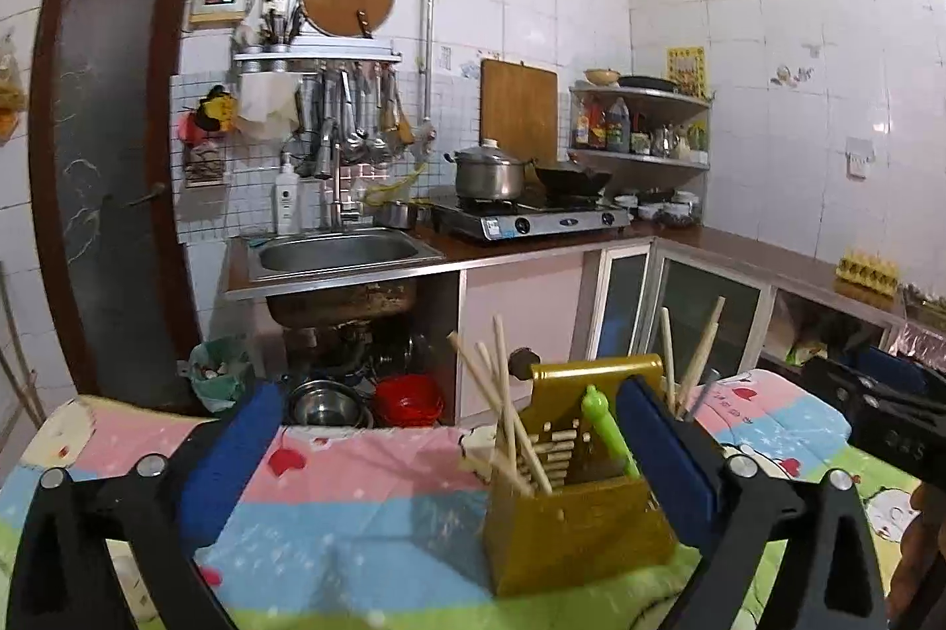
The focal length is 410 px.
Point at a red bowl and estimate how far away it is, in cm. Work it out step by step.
Pixel: (407, 402)
Endpoints: (374, 401), (443, 401)
Size in the image = 443 - 374 = 69 px
True size: about 23.2 cm
Depth = focal length * true size / size in the image = 410 * 23.2 / 69 = 137.9 cm
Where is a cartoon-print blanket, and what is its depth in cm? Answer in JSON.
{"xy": [348, 566], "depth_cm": 25.1}
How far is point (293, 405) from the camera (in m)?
1.16
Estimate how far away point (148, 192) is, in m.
1.14
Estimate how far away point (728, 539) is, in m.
0.04
